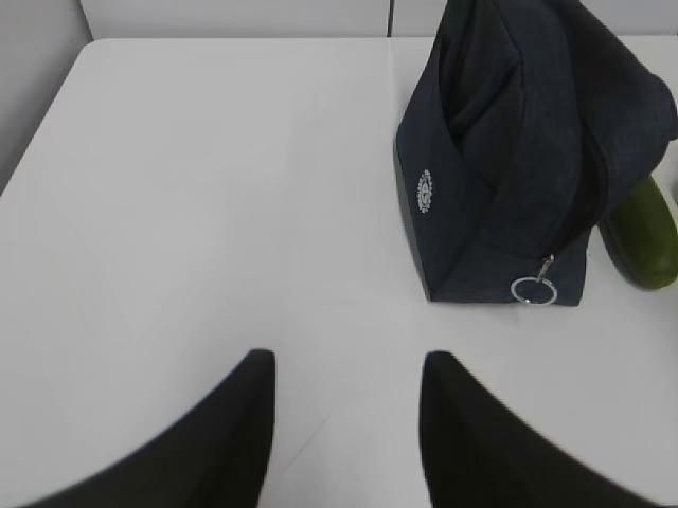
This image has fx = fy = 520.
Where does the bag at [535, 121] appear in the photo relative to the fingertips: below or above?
Above.
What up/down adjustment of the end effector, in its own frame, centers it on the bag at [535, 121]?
31 millimeters up.
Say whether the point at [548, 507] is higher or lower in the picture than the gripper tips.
Lower.
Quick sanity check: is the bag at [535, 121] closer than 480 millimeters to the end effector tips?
Yes.
